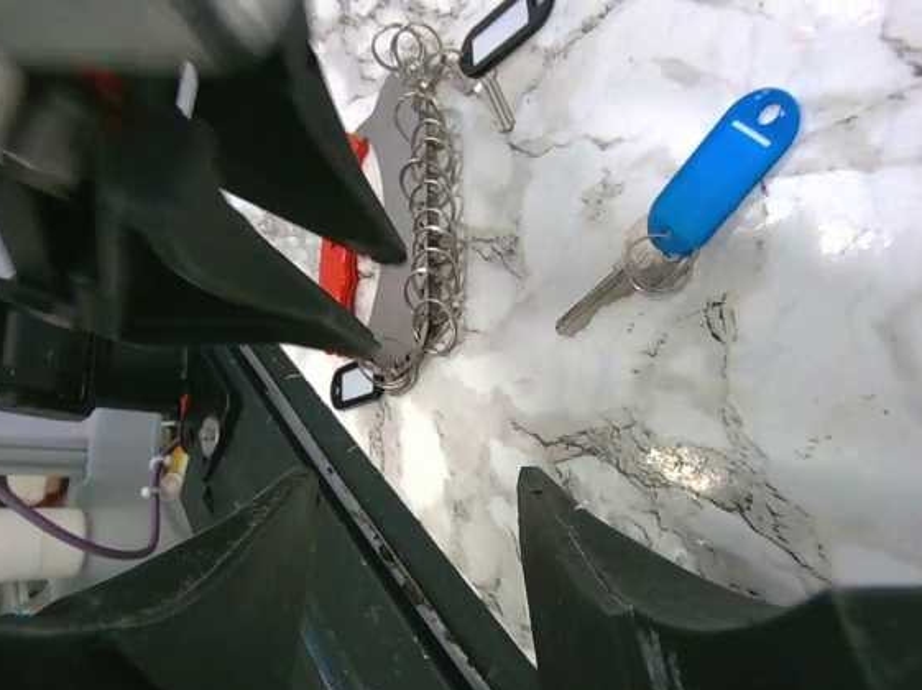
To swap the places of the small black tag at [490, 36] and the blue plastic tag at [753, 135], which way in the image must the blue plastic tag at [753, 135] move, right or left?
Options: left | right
left
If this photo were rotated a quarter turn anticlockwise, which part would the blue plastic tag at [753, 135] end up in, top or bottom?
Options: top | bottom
top
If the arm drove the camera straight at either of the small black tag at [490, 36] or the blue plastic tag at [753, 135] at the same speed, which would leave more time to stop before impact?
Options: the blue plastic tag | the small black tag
the small black tag
